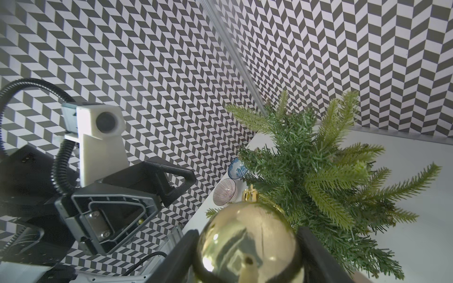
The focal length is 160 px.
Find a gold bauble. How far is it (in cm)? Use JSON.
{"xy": [247, 248], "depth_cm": 6.6}
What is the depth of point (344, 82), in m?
0.47
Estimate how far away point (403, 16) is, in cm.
30.1
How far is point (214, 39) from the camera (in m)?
0.65
